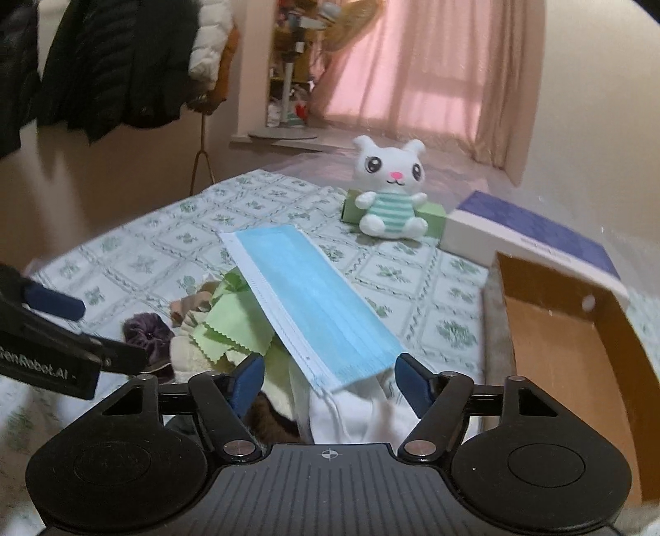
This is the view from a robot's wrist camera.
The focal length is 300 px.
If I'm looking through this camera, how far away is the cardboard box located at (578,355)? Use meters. 0.290 meters
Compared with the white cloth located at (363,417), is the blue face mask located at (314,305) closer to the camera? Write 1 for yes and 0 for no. 0
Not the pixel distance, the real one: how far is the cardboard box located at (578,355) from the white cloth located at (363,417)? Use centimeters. 32.3 centimeters
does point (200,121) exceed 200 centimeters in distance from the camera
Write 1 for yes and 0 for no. 0
